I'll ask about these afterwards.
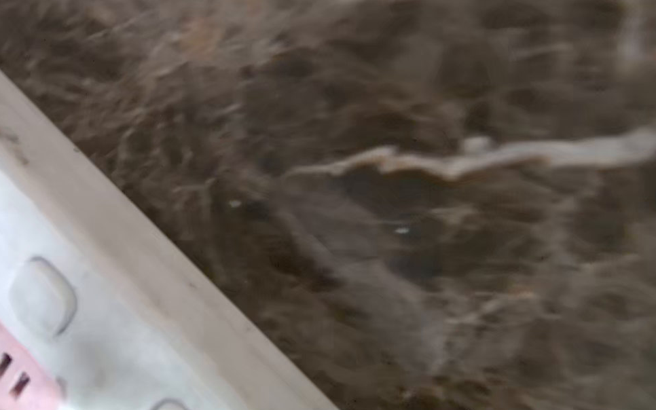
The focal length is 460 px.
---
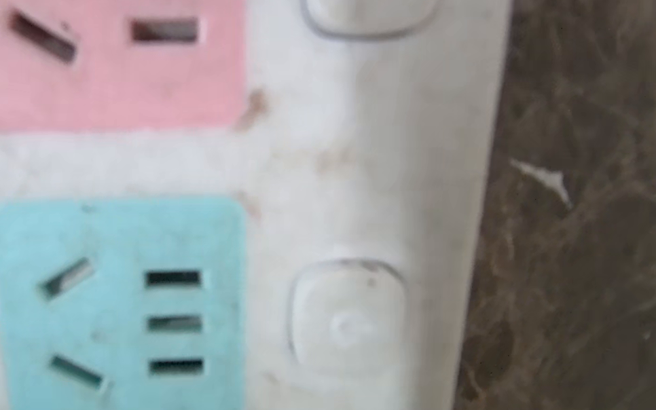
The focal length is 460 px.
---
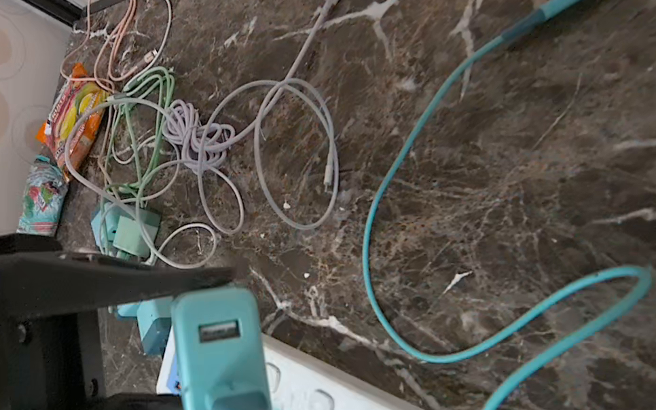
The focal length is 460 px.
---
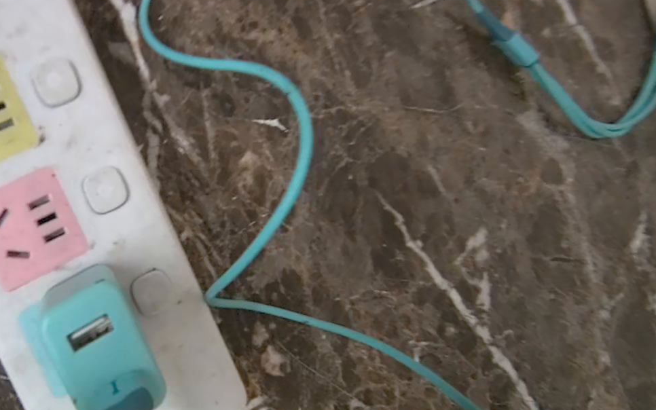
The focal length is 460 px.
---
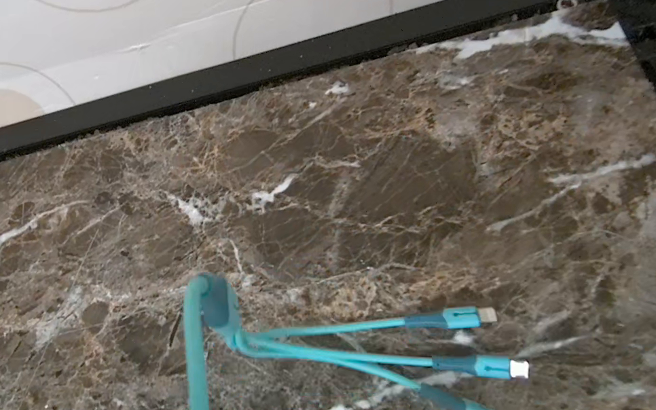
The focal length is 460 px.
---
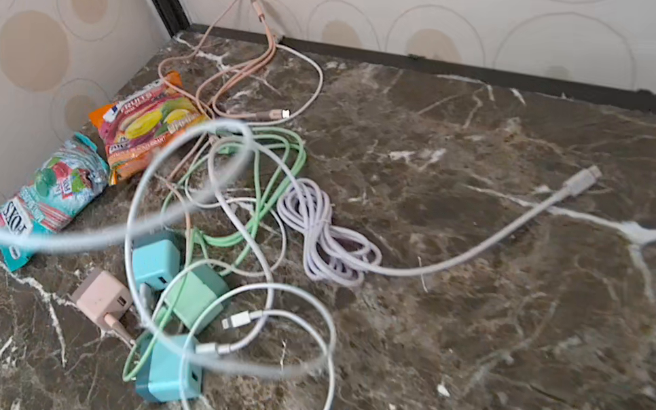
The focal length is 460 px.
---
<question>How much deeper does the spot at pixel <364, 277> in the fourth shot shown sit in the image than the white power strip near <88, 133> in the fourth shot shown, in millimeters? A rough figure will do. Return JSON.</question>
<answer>{"answer_mm": 94}</answer>
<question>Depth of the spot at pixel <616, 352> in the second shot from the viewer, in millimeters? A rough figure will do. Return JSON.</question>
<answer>{"answer_mm": 133}</answer>
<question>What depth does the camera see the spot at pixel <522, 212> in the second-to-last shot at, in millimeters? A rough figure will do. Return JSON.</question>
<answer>{"answer_mm": 261}</answer>
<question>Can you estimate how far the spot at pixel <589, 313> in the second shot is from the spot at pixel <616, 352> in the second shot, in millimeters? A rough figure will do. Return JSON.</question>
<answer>{"answer_mm": 14}</answer>
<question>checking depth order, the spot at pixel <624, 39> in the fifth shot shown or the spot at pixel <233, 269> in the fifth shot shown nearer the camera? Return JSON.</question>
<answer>{"answer": "spot at pixel <233, 269> in the fifth shot shown"}</answer>
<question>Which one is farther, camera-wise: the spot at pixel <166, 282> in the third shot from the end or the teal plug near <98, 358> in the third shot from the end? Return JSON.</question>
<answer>{"answer": "spot at pixel <166, 282> in the third shot from the end"}</answer>
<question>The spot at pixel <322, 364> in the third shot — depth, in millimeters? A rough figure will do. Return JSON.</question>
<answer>{"answer_mm": 301}</answer>
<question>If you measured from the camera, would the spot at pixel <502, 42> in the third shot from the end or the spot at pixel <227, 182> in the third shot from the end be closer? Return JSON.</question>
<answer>{"answer": "spot at pixel <227, 182> in the third shot from the end"}</answer>
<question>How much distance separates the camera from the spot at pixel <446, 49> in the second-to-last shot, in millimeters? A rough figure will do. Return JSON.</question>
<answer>{"answer_mm": 290}</answer>
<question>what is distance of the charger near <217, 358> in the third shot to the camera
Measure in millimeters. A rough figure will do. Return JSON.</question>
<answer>{"answer_mm": 128}</answer>
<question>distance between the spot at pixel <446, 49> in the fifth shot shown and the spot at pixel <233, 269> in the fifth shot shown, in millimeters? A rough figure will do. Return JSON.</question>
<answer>{"answer_mm": 168}</answer>
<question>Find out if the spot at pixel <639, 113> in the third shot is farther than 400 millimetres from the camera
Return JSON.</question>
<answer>{"answer": false}</answer>
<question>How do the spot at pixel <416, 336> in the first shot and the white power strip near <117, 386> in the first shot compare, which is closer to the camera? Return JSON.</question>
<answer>{"answer": "white power strip near <117, 386> in the first shot"}</answer>
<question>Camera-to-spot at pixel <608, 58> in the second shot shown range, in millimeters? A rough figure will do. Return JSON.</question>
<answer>{"answer_mm": 112}</answer>
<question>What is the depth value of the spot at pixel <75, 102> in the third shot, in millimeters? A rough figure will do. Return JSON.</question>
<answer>{"answer_mm": 574}</answer>
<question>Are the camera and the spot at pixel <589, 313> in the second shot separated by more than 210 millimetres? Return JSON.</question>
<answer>{"answer": false}</answer>
